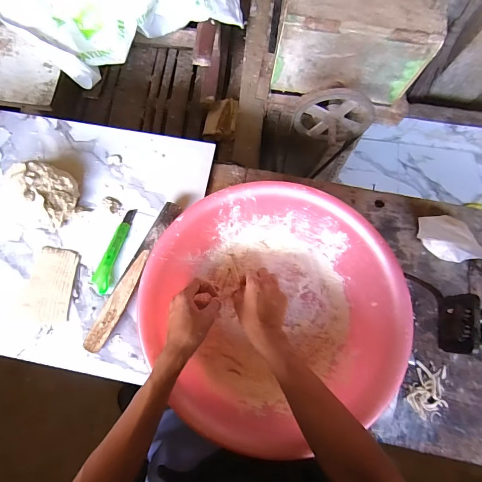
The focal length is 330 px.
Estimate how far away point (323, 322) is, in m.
0.510
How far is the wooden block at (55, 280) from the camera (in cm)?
63.5
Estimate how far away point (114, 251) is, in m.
0.634
